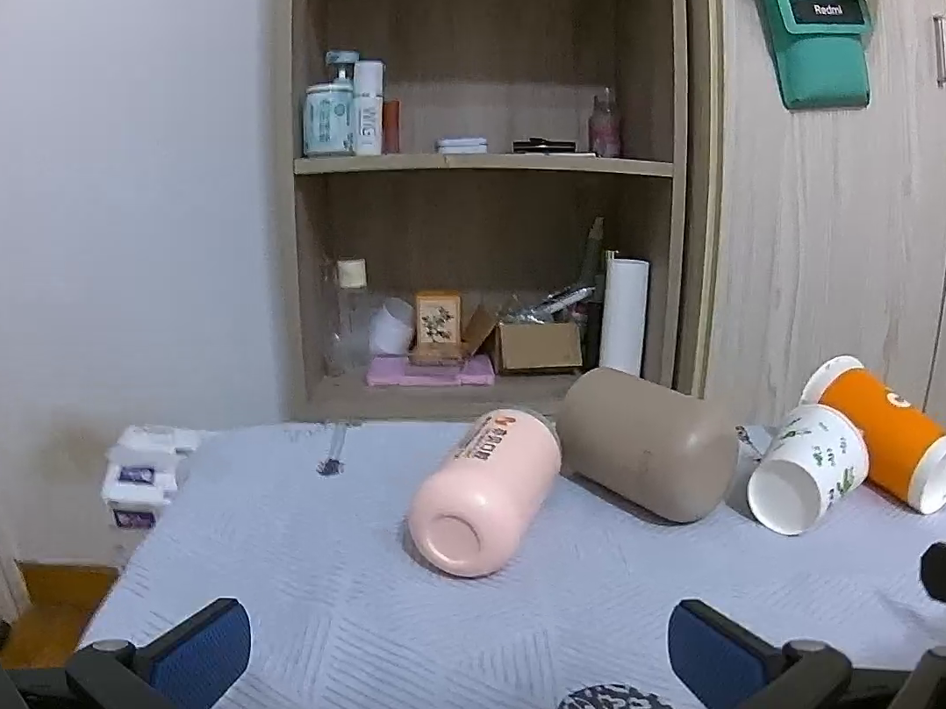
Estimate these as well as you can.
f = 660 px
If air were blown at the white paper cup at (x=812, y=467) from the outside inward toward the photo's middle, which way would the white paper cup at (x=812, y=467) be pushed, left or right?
Left
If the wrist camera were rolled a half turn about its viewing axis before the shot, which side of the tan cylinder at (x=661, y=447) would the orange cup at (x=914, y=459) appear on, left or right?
Left
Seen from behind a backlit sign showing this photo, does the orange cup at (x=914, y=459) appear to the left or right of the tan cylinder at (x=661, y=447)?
Left
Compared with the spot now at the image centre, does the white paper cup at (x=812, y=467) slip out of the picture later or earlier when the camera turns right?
Later
